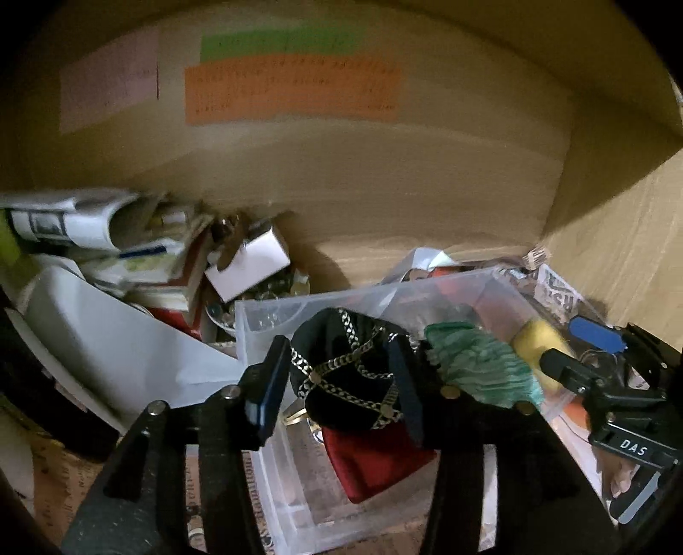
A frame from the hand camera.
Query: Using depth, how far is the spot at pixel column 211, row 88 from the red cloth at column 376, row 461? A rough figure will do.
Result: 318 mm
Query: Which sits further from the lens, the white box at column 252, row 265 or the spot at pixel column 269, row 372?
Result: the white box at column 252, row 265
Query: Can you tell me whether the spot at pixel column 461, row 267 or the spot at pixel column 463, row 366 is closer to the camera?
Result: the spot at pixel column 463, row 366
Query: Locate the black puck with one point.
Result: not found
